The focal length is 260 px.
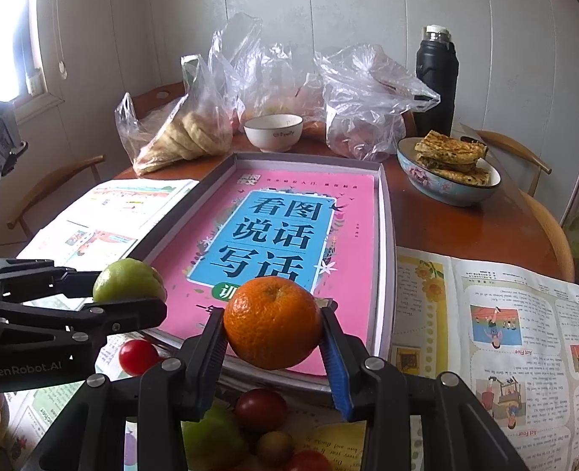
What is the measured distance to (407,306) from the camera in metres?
0.204

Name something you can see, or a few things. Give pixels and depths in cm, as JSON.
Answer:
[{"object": "table", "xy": [467, 238], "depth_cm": 27.2}]

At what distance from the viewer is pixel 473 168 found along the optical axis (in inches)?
13.50

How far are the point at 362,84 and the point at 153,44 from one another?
1.323 meters

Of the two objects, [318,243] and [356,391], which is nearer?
[356,391]

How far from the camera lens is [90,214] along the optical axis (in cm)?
35.9

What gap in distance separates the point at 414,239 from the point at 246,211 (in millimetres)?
202

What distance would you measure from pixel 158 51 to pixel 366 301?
1.545 metres

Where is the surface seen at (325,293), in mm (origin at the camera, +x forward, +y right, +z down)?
(209, 30, 47)

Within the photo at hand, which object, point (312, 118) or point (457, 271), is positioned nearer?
point (457, 271)

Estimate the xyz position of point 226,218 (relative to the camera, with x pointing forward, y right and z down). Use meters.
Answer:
(0.299, -0.073, -0.020)

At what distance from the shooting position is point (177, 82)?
113.8 centimetres

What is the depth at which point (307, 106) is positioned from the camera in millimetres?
512

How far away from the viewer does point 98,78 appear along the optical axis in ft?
2.577

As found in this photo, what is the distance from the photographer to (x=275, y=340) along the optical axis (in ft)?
0.312

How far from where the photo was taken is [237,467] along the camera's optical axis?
0.341 feet

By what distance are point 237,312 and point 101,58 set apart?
53.75 inches

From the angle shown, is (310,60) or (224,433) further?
(310,60)
